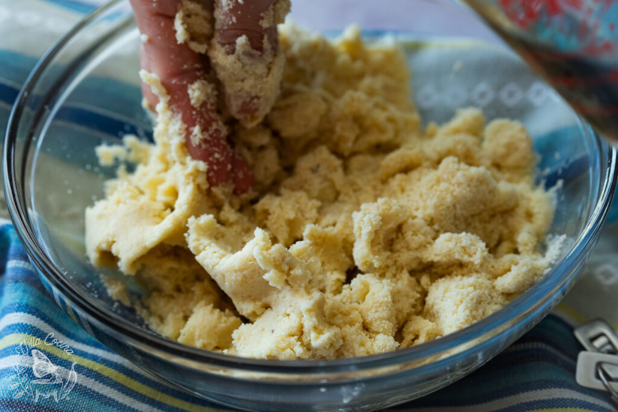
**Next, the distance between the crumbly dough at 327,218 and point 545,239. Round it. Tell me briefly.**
Straight-line distance, the crumbly dough at 327,218 to point 545,239: 3 inches.

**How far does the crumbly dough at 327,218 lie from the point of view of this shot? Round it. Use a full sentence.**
Along the camera's viewing axis, the crumbly dough at 327,218 is 12 inches out.

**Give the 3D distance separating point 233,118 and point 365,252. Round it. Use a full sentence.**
The vector from point 233,118 to point 365,252 has a length of 3 inches.

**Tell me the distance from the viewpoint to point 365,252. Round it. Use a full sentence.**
From the lens, point 365,252 is about 11 inches away.

